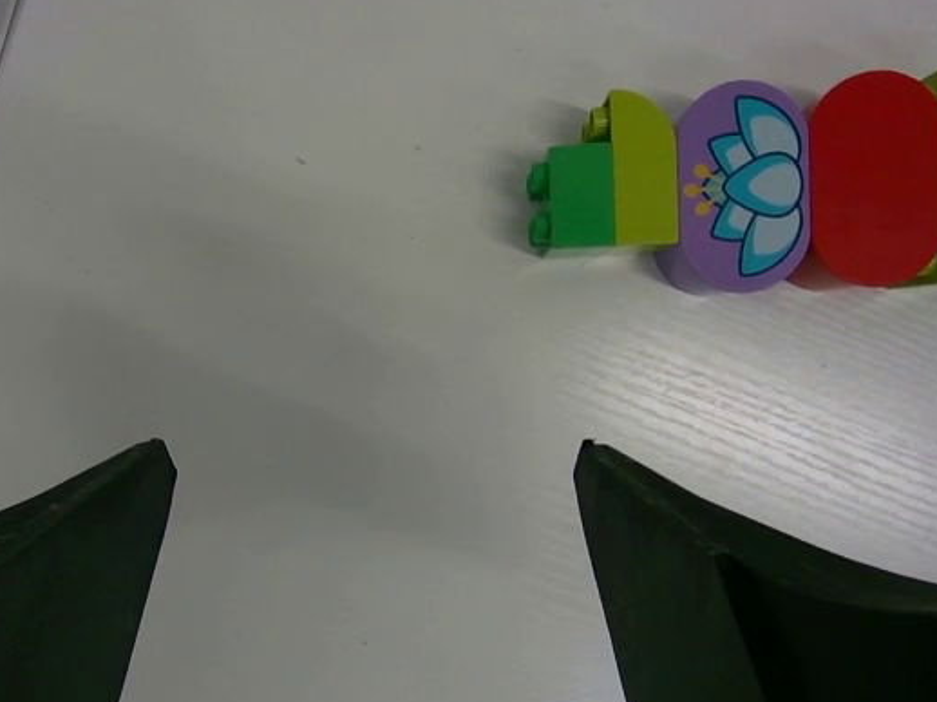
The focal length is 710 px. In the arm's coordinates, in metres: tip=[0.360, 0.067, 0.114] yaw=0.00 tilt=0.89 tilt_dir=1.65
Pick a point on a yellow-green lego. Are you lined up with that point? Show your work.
Yellow-green lego: at (639, 131)
Spot straight below the gripper: (411, 422)
Offset right in the picture ≈ 0.072 m
Offset up in the picture ≈ 0.090 m
Picture right, in the arm's axes = (cos(yaw), sin(yaw)) = (cos(0.00), sin(0.00)) = (1.000, 0.000)
Picture up, in the arm's axes = (-sin(yaw), cos(yaw)) = (0.000, 1.000)
Move = offset right × picture right + offset up × picture up = 0.072 × (1.000, 0.000) + 0.090 × (0.000, 1.000) = (0.072, 0.090) m
New position = tip + move = (0.360, 0.067) + (0.072, 0.090) = (0.432, 0.157) m
Length of the move = √(0.072² + 0.090²) = 0.115 m
Lined up (within 0.02 m)? 0.115 ≥ 0.02, so no
